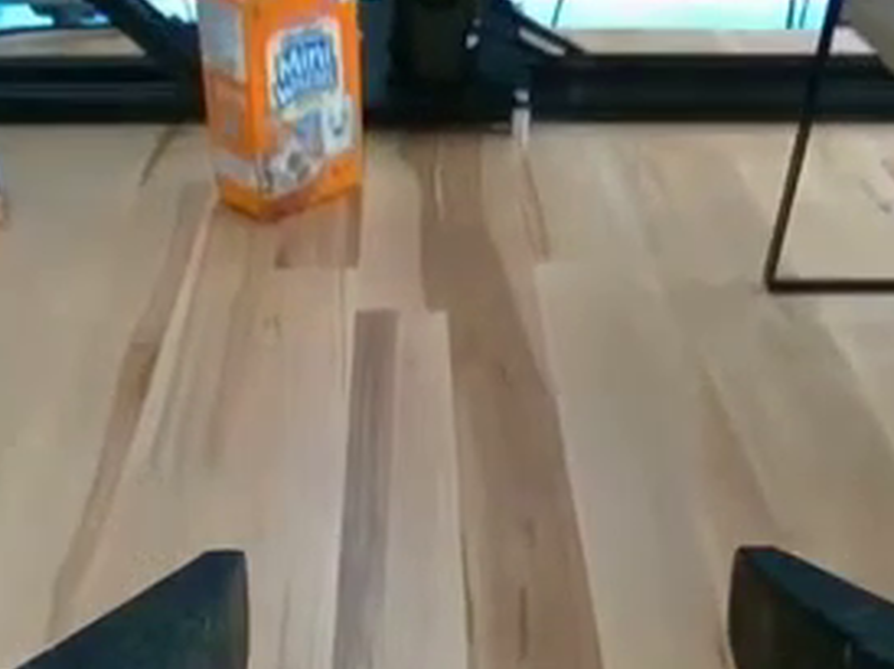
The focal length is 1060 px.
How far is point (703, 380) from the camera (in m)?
0.467
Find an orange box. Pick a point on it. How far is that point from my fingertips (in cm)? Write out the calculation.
Where the fingertips would meet: at (503, 588), depth ≈ 10.9 cm
Orange box: at (275, 4), depth ≈ 51.7 cm
Ahead = object depth - fingertip depth = 51.7 - 10.9 = 40.8 cm
Right of the fingertips ≈ -7.2 cm
Down from the fingertips ≈ -21.6 cm
Total distance = √(ahead² + right² + down²) = √(40.8² + (-7.2)² + (-21.6)²) = 46.7 cm
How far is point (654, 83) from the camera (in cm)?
69.8
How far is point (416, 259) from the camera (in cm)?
55.0
